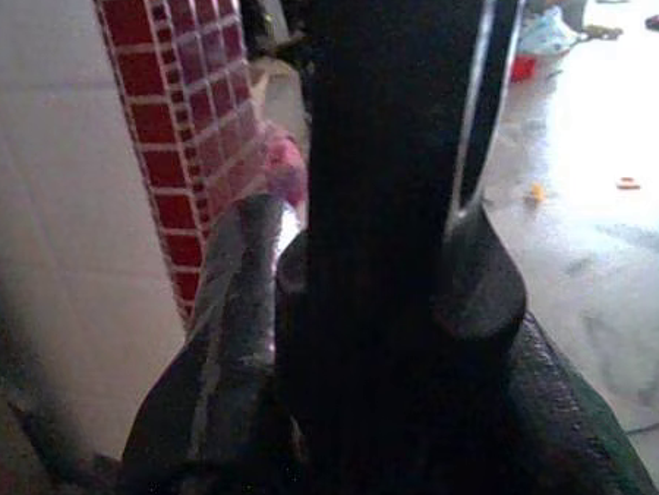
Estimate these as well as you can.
Query: What's the depth of the spot at (82,12) in this frame?
Result: 21.2 inches.
Query: Say how much deeper the spot at (232,32) sits than the spot at (431,8).
Result: 23.9 inches.
Query: Tell me the distance between the camera and the spot at (254,387).
Result: 2.4 inches.
Query: What is the distance between the camera and the spot at (147,415)?
Result: 2.5 inches.
Query: Is distance camera to the spot at (161,6) smaller than 11 inches? Answer yes or no.
Result: No.
Query: i need the depth for the spot at (207,12)
Result: 24.0 inches.
Query: What's the length of the vector from the spot at (82,12) to the spot at (207,12)?
Result: 4.9 inches.
Query: How long would a straight line from the spot at (147,415) to the spot at (431,8) be?
Result: 2.1 inches.
